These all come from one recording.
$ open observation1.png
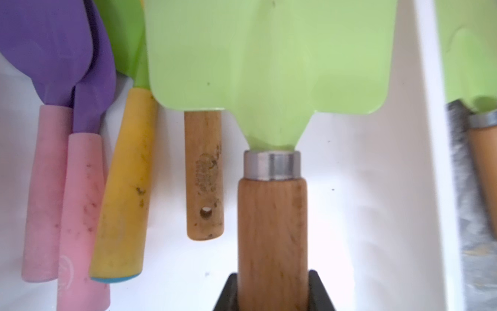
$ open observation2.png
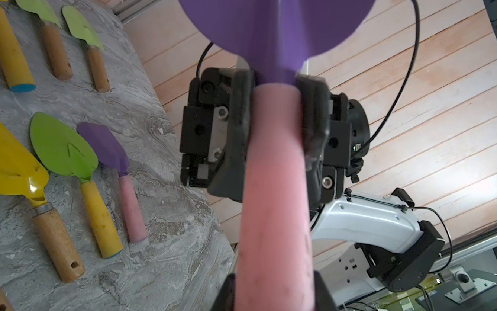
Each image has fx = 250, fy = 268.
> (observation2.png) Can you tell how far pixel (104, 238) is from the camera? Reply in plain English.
The camera is 36.7 centimetres from pixel (104, 238).
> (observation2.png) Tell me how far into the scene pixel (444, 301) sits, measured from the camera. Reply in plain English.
Roughly 65.7 centimetres from the viewpoint.
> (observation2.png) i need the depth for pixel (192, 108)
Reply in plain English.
Close to 18.8 centimetres.
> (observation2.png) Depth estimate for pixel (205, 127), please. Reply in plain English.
18.8 centimetres.
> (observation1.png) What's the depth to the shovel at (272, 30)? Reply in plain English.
Depth: 7.1 centimetres.
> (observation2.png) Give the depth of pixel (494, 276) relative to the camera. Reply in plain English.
The depth is 62.5 centimetres.
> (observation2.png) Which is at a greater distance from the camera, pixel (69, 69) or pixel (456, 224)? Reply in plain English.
Pixel (456, 224).
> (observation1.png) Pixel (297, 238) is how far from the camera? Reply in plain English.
It's about 7.1 centimetres away.
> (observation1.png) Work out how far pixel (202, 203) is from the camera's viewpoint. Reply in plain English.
Looks like 14.5 centimetres.
